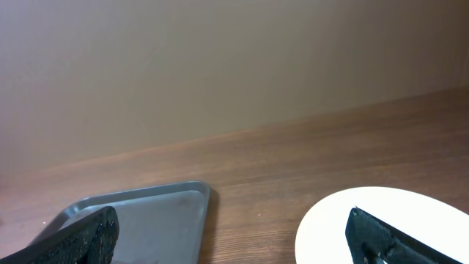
How far off are the gripper fingertips from the white plate @ x=422, y=216, in metres? Answer in a sentence. -> I estimate 0.272 metres.
